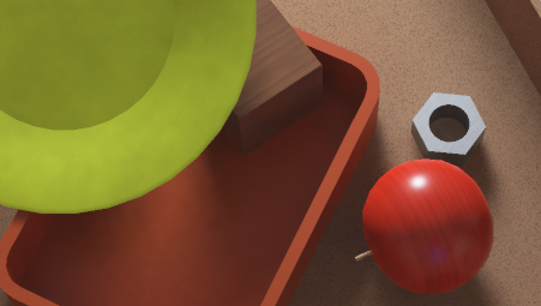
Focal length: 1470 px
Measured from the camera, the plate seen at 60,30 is 86 centimetres away.
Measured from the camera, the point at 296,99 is 88 centimetres away.
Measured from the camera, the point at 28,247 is 87 centimetres away.
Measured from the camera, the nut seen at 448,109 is 90 centimetres away.
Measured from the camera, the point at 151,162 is 85 centimetres away.
